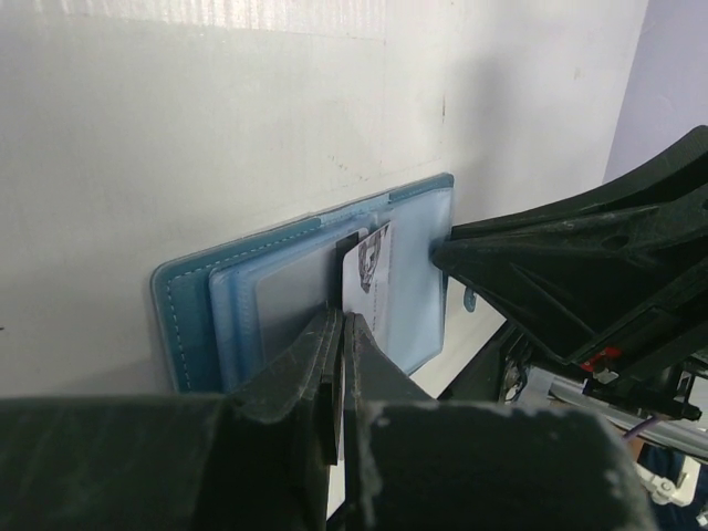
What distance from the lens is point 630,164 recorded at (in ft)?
2.03

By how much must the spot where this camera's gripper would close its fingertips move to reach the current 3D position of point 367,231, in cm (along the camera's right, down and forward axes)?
(1.0, -2.9, 1.6)

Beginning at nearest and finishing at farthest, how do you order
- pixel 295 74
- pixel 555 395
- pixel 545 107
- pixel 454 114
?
1. pixel 295 74
2. pixel 454 114
3. pixel 545 107
4. pixel 555 395

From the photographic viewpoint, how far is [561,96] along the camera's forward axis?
1.114ft

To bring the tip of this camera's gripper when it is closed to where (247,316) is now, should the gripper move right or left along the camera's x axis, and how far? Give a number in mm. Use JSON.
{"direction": "left", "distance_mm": 27}

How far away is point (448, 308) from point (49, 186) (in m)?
0.22

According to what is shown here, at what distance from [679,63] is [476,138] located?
20.11 inches

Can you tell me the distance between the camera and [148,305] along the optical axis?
10.7 centimetres

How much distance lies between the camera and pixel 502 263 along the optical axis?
7.72 inches

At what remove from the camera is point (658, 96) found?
1.878 ft

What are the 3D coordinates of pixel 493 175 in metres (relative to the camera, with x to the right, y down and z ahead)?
(0.086, -0.056, 0.267)

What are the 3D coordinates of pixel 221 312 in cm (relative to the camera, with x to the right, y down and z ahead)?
(-3.6, 1.3, 11.9)

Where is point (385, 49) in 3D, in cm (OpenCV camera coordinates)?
(1.1, -7.7, 15.3)

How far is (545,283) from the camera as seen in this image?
7.48 inches

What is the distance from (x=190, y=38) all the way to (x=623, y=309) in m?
0.18

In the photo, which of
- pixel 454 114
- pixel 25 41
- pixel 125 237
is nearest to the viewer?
pixel 25 41

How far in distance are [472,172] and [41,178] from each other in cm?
20.5

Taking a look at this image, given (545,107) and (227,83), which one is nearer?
(227,83)

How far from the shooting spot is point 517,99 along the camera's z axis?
0.868 ft

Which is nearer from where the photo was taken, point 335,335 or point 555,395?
point 335,335

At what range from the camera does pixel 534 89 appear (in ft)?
0.94

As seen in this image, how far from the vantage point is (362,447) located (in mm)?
32

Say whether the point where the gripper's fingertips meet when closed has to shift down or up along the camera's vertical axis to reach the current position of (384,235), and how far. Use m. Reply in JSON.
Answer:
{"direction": "up", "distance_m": 0.029}

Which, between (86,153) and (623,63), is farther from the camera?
(623,63)

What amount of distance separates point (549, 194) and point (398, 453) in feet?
1.34

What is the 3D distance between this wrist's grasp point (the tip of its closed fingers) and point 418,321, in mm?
83

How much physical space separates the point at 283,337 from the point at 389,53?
0.11 m
